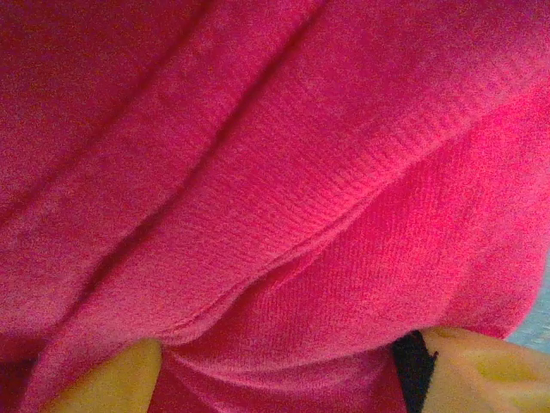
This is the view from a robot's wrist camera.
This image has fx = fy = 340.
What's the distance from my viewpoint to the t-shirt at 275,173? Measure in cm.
5.3 cm
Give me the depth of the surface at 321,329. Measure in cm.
7.1 cm
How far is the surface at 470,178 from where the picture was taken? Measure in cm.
6.5 cm
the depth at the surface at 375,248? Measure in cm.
6.6 cm
